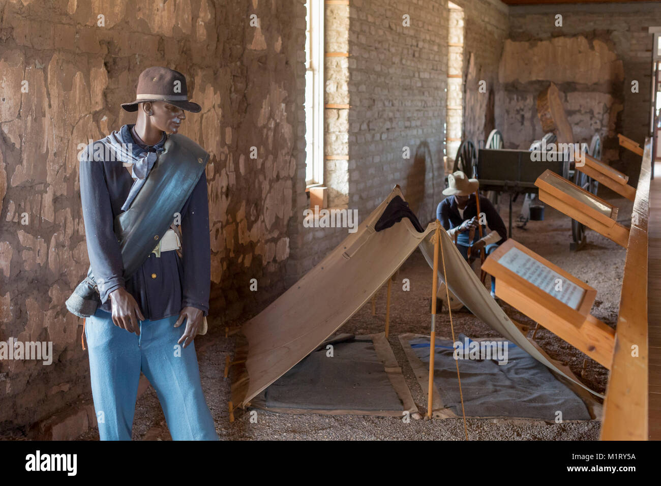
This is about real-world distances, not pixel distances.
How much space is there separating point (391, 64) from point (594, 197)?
3.26 meters

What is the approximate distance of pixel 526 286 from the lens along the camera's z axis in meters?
2.10

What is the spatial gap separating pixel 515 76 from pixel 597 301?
7968mm

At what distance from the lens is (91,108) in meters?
3.00

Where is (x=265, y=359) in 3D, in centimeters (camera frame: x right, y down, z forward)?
(-33, 59, 345)

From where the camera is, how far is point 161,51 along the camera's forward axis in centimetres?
353

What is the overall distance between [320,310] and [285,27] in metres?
2.23

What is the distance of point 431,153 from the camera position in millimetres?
8523

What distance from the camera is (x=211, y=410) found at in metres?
3.19

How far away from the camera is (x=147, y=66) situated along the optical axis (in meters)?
3.38

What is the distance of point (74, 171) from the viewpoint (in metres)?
2.92

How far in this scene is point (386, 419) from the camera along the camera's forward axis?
3141 mm

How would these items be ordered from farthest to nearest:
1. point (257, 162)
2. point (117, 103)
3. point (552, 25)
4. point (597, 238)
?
point (552, 25) → point (597, 238) → point (257, 162) → point (117, 103)

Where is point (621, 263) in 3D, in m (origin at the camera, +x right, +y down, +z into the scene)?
(2.77, 0.20, 6.55)

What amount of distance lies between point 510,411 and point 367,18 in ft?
13.2

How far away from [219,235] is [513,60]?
9.53m

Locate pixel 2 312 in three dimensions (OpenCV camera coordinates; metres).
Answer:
(-1.27, 0.27, 2.65)

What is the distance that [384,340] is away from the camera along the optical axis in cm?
421

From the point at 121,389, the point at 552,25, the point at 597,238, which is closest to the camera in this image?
the point at 121,389

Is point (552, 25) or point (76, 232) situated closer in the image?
point (76, 232)

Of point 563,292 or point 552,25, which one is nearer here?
point 563,292

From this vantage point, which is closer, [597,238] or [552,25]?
[597,238]

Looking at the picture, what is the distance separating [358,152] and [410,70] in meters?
1.82
